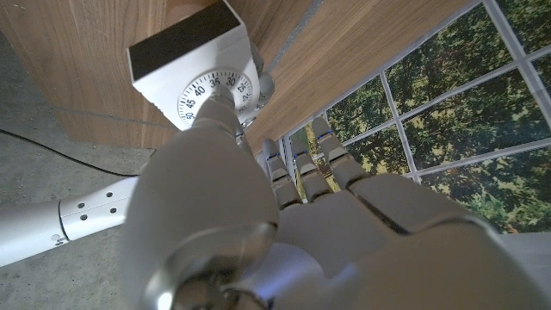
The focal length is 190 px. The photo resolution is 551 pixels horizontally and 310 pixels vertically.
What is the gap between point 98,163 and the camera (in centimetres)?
72.6

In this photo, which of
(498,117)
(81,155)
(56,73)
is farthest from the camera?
(81,155)

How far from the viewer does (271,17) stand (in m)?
0.370

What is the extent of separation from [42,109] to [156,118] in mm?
448

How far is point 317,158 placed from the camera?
0.691 metres

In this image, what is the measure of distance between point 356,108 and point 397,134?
0.449ft

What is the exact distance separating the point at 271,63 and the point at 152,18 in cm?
24.9

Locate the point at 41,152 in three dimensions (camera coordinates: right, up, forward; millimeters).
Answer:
(-789, 21, 665)

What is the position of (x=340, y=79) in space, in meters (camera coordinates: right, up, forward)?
(0.197, 0.208, 0.547)

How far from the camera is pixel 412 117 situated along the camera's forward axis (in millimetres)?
457

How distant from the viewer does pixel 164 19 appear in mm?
355

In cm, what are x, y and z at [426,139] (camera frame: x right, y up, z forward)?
(35.0, 4.0, 43.4)

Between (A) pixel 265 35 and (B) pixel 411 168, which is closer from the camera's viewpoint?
(A) pixel 265 35

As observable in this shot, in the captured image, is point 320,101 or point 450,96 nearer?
point 450,96

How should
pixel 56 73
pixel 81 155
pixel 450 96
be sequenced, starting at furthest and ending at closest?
pixel 81 155 > pixel 56 73 > pixel 450 96

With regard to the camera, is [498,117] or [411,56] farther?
[411,56]

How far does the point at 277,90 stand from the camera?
1.862ft

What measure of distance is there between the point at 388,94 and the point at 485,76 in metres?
0.169

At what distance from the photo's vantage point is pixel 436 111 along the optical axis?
419mm

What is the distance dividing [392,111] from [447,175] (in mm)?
179

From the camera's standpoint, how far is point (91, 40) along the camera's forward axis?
0.379m

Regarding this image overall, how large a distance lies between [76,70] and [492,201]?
0.892 metres

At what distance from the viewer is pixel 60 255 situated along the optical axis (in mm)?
634
